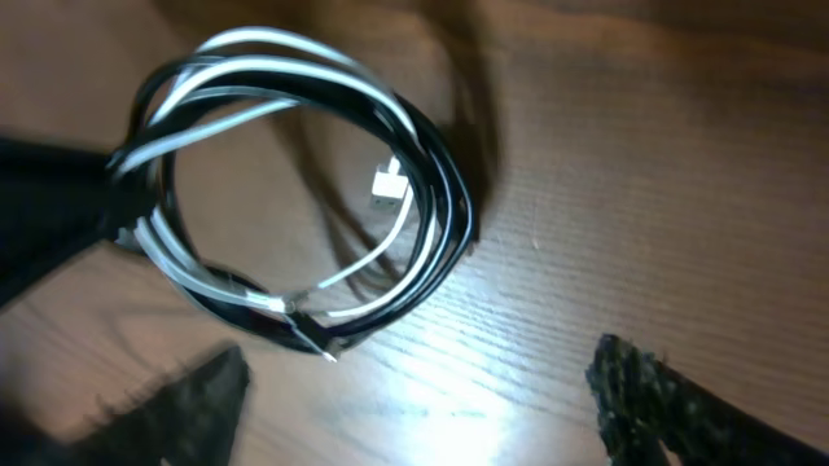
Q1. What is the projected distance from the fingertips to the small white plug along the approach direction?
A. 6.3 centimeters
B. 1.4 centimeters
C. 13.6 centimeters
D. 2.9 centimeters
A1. C

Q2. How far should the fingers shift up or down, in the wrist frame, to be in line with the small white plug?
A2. up 0.2 centimeters

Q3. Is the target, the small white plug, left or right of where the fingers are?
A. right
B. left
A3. B

